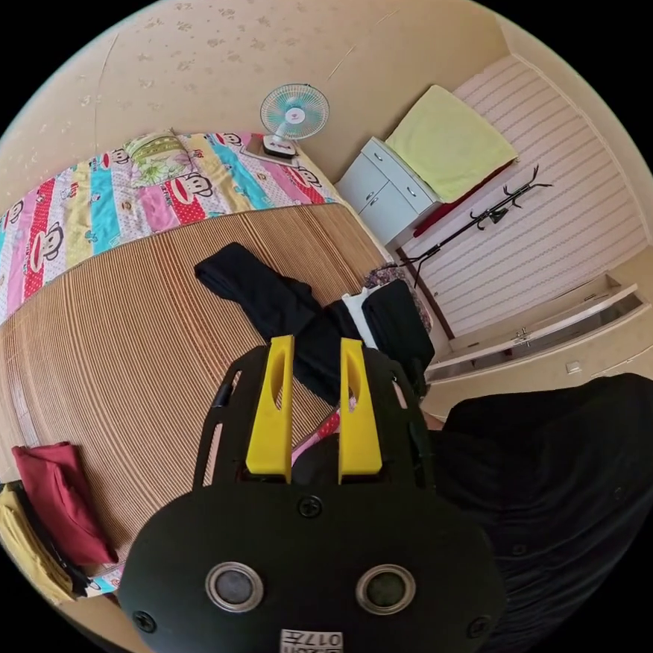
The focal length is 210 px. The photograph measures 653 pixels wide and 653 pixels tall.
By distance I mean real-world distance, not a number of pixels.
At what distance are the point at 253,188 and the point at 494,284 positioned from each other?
9.043 feet

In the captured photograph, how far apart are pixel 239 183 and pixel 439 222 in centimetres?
221.8

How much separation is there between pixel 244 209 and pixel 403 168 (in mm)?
1888

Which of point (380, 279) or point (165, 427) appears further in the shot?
point (380, 279)

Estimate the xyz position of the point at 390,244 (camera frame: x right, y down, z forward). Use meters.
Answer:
(0.768, -0.987, 2.352)

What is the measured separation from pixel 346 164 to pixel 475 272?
205.3 cm

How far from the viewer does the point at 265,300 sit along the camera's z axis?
25.92 inches

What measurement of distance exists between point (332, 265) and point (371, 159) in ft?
6.437

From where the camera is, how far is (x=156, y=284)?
0.560 m

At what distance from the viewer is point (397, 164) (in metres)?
1.805

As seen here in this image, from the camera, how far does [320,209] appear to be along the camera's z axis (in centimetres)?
110.2

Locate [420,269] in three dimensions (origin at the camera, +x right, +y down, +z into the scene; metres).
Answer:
(1.279, -0.794, 2.680)

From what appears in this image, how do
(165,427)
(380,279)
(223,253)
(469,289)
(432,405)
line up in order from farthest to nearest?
(469,289) → (432,405) → (380,279) → (223,253) → (165,427)

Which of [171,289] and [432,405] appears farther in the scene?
[432,405]

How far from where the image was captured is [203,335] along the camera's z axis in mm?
584

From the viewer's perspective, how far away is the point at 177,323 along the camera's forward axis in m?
0.558

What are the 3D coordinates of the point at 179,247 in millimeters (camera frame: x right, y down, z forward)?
(-540, -303, 636)

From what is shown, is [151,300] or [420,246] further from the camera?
[420,246]

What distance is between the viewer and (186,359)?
53.5cm

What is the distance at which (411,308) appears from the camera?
85.2cm

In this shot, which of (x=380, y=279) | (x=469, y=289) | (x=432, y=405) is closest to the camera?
(x=380, y=279)

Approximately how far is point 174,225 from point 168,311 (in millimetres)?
388

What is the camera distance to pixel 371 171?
79.43 inches
